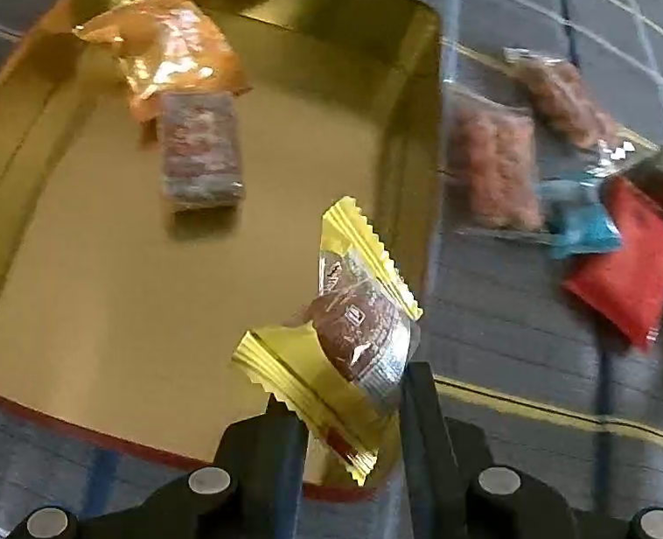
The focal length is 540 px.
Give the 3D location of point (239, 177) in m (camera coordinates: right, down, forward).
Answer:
(-0.037, -0.036, 0.211)

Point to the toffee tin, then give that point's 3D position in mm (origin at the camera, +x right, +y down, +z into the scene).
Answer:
[8, 136], at (-139, -55, 195)

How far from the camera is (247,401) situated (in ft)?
0.64

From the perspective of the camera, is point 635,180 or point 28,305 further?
point 635,180

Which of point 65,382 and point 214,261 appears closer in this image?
point 65,382

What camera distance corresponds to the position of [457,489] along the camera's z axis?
0.08 m

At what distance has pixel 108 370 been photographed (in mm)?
186

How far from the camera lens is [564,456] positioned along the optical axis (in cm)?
21.5

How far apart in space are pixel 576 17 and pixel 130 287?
0.41 m

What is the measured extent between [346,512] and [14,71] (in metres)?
0.21

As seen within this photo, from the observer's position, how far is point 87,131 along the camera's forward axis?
0.23 meters

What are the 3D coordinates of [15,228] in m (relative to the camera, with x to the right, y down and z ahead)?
(-0.132, -0.015, 0.196)

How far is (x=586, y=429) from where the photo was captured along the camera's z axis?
224 mm

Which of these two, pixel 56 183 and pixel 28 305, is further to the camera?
pixel 56 183

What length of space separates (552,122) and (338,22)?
145 mm

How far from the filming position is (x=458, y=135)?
283mm

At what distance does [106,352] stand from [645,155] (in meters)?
0.36

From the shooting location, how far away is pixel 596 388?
235 mm
